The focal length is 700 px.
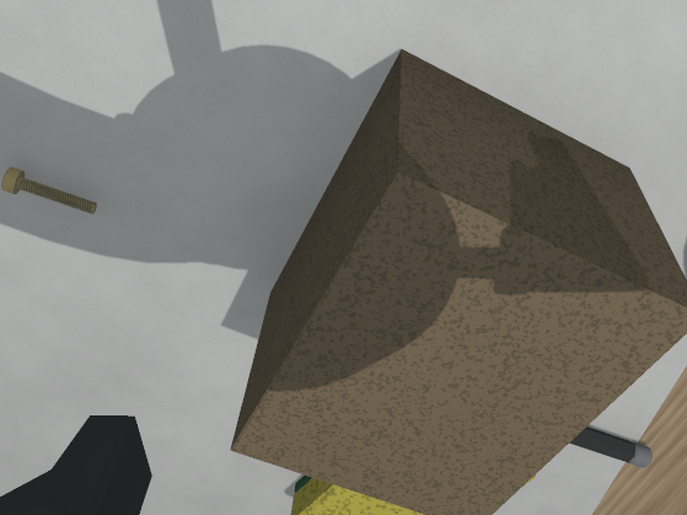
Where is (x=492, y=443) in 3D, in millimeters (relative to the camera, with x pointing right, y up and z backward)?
(48, -60, -221)

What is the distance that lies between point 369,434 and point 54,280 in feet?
0.534

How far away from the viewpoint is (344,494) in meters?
0.340

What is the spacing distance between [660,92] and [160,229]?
19.5 centimetres

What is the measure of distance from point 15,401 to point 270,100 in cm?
21.6

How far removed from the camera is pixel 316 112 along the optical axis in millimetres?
250

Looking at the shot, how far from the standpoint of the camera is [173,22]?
23.5 cm

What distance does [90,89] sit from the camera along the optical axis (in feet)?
0.826

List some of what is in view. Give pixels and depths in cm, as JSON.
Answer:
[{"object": "bolt", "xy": [19, 182], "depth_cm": 27.0}, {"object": "box", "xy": [457, 304], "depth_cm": 18.8}]

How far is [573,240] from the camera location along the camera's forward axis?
18.3 cm

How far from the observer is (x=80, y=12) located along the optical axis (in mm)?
236

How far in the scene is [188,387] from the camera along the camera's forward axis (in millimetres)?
341

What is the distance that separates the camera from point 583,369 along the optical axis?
0.199 meters

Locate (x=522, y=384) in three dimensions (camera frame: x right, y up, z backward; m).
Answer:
(0.054, -0.038, -0.204)

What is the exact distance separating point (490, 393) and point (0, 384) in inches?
10.03
